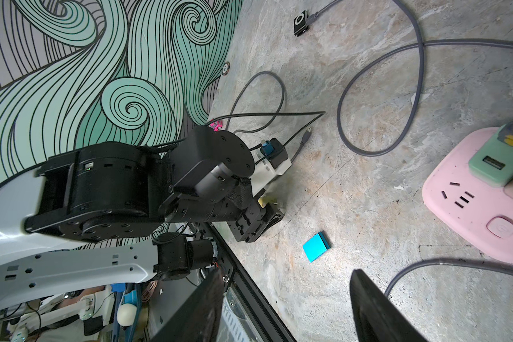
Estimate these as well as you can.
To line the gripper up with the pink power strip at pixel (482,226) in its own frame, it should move 18.4 cm right and 3.8 cm down.
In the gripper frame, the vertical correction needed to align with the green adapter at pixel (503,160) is 2.7 cm up.
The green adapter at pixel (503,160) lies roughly 18.4 cm from the fingertips.
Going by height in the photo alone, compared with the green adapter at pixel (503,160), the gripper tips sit lower.
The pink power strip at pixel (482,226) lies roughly 20.4 cm from the fingertips.
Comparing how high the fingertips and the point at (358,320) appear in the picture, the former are higher.
